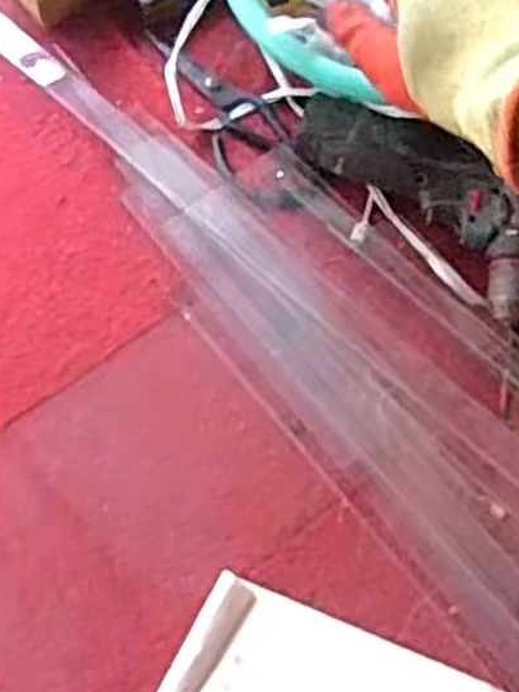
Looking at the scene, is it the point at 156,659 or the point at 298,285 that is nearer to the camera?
the point at 156,659

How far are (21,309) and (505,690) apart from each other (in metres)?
0.409

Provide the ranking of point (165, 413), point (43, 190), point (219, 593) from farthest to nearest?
point (43, 190), point (165, 413), point (219, 593)

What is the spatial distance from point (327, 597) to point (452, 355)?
7.17 inches

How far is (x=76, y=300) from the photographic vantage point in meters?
0.685

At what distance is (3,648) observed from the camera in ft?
1.939

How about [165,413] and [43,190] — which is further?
[43,190]

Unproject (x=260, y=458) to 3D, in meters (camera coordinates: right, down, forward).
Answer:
(0.001, 0.074, 0.630)

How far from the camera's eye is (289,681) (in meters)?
0.563

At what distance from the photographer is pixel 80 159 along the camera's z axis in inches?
28.86

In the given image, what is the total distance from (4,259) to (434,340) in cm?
32.6

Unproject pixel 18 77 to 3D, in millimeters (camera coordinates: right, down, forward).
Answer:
(-203, -225, 762)

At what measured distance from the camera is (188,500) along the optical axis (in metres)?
0.627

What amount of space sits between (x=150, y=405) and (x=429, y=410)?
19.1 cm

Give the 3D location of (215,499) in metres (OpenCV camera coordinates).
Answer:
(-0.029, 0.100, 0.626)

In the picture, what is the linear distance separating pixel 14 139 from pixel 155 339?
0.217 metres

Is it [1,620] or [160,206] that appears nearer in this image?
[1,620]

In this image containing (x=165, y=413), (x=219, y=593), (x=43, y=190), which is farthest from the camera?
(x=43, y=190)

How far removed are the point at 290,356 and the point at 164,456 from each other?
0.110 metres

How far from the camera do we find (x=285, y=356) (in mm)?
651

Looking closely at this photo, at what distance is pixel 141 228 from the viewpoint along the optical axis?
2.313 feet

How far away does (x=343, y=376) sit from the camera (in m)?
0.642

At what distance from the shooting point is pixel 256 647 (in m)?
0.570
